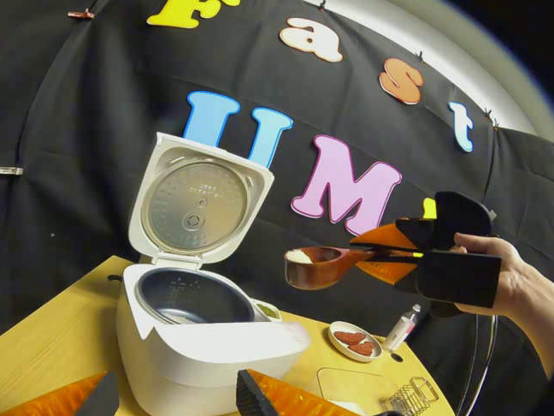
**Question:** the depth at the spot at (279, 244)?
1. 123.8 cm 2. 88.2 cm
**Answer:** 2. 88.2 cm

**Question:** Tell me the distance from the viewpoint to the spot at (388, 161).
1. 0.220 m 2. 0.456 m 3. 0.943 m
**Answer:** 3. 0.943 m

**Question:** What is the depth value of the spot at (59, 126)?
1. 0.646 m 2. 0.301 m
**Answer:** 1. 0.646 m

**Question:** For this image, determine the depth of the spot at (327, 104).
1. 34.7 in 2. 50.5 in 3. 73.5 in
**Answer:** 1. 34.7 in

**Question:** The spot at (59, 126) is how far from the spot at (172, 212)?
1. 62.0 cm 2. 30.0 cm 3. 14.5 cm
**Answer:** 1. 62.0 cm

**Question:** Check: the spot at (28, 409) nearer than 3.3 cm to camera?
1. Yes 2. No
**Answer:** 2. No

